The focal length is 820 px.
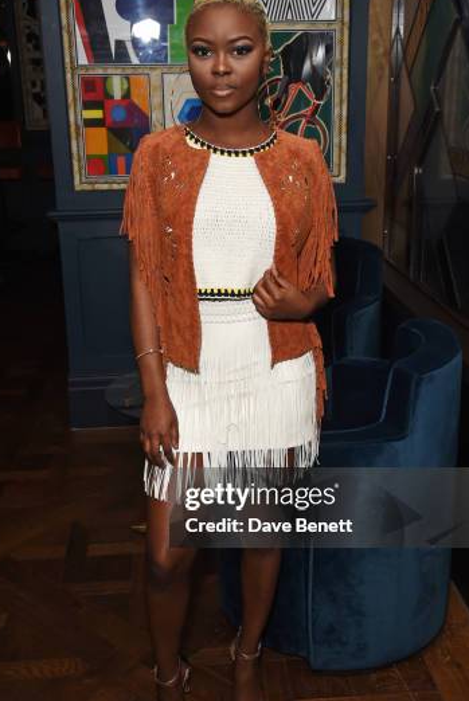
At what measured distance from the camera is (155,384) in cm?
157

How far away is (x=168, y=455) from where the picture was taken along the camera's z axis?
1.60 meters

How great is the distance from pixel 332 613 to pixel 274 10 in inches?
96.6

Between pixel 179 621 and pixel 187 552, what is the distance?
0.17 meters

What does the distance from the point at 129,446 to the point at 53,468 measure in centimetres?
37

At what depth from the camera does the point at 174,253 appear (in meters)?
1.55

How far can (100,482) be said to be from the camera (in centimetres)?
323

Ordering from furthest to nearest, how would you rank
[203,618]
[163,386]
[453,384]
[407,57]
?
[407,57]
[203,618]
[453,384]
[163,386]

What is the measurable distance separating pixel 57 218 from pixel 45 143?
507 centimetres

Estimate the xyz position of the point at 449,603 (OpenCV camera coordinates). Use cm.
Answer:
(63, 74, 238)

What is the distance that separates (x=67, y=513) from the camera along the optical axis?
297 cm

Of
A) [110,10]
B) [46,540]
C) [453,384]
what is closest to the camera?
[453,384]

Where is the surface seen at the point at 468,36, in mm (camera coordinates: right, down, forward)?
(825, -1107, 2914)

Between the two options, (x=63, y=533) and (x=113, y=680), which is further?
(x=63, y=533)

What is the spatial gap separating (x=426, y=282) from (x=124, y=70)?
1.55 meters

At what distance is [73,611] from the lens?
7.75 feet

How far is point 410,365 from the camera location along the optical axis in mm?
1852

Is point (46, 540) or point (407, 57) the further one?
point (407, 57)

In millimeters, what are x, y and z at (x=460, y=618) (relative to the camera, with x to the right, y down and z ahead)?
(643, 763, 2308)

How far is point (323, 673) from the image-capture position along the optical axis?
2.07 m

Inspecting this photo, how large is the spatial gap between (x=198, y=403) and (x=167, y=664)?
1.96 feet

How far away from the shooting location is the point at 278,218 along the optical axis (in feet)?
5.09

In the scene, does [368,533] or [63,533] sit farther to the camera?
[63,533]
